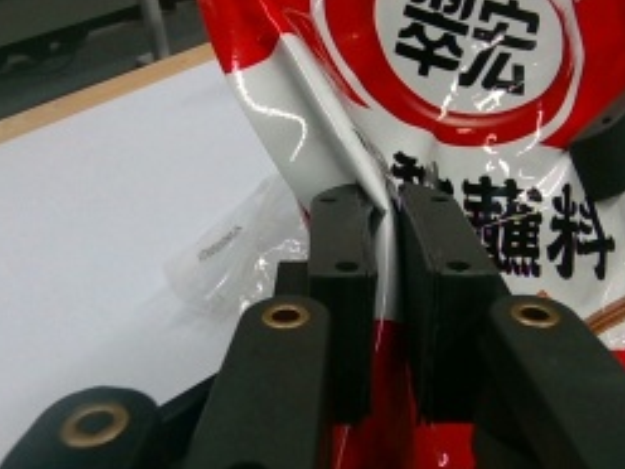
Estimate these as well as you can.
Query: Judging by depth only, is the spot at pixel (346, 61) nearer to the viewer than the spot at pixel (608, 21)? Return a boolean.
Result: true
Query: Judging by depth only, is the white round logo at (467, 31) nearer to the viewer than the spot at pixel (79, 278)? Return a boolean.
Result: true
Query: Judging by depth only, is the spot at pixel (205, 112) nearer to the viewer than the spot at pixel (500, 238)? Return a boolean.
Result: false
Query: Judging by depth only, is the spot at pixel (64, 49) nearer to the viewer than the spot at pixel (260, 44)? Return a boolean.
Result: false
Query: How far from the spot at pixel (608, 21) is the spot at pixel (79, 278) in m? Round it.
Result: 0.29 meters
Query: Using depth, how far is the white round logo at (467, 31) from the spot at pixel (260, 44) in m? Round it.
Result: 0.06 meters
